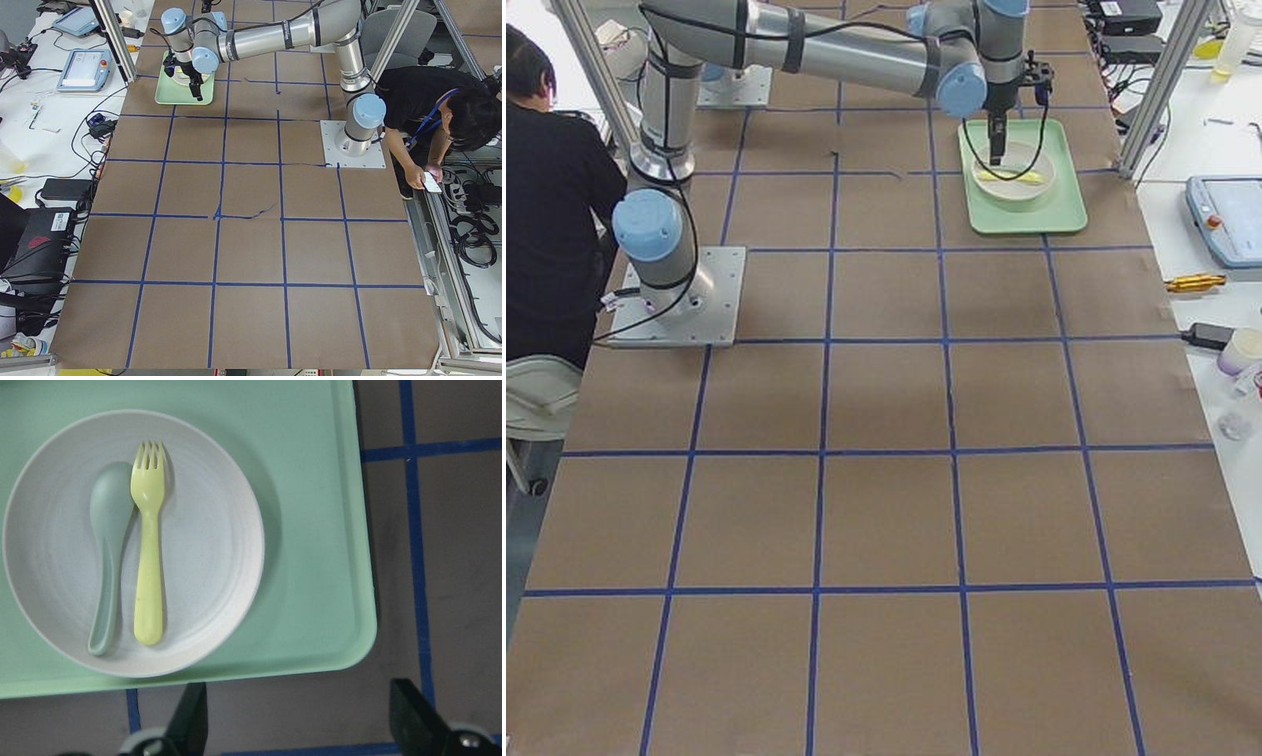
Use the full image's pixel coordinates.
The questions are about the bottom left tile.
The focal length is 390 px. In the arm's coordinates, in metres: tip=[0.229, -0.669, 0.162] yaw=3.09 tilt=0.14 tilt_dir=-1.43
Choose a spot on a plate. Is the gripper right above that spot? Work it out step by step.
Plate: at (207, 540)
Spot straight below the gripper: (290, 635)
Gap right in the picture ~ -0.065 m
Gap up in the picture ~ 0.079 m
Picture right, in the arm's axes = (cos(yaw), sin(yaw)) = (cos(3.09), sin(3.09)) = (-0.999, 0.052)
Picture up, in the arm's axes = (-sin(yaw), cos(yaw)) = (-0.052, -0.999)
Move = gap right * picture right + gap up * picture up = -0.065 * (-0.999, 0.052) + 0.079 * (-0.052, -0.999) = (0.061, -0.082) m
Target = tip + move = (0.229, -0.669) + (0.061, -0.082) = (0.290, -0.751) m
Distance to move = sqrt(0.061**2 + (-0.082)**2) = 0.102 m
Lined up (within 0.02 m)? 0.102 >= 0.02, so no
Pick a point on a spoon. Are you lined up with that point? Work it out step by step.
Spoon: at (107, 565)
Spot straight below the gripper: (290, 635)
Gap right in the picture ~ -0.143 m
Gap up in the picture ~ 0.060 m
Picture right, in the arm's axes = (cos(yaw), sin(yaw)) = (cos(3.09), sin(3.09)) = (-0.999, 0.052)
Picture up, in the arm's axes = (-sin(yaw), cos(yaw)) = (-0.052, -0.999)
Move = gap right * picture right + gap up * picture up = -0.143 * (-0.999, 0.052) + 0.060 * (-0.052, -0.999) = (0.140, -0.067) m
Target = tip + move = (0.229, -0.669) + (0.140, -0.067) = (0.369, -0.736) m
Distance to move = sqrt(0.140**2 + (-0.067)**2) = 0.155 m
Lined up (within 0.02 m)? 0.155 >= 0.02, so no
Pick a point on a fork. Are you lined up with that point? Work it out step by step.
Fork: at (151, 572)
Spot straight below the gripper: (290, 635)
Gap right in the picture ~ -0.110 m
Gap up in the picture ~ 0.053 m
Picture right, in the arm's axes = (cos(yaw), sin(yaw)) = (cos(3.09), sin(3.09)) = (-0.999, 0.052)
Picture up, in the arm's axes = (-sin(yaw), cos(yaw)) = (-0.052, -0.999)
Move = gap right * picture right + gap up * picture up = -0.110 * (-0.999, 0.052) + 0.053 * (-0.052, -0.999) = (0.107, -0.059) m
Target = tip + move = (0.229, -0.669) + (0.107, -0.059) = (0.336, -0.728) m
Distance to move = sqrt(0.107**2 + (-0.059)**2) = 0.122 m
Lined up (within 0.02 m)? 0.122 >= 0.02, so no
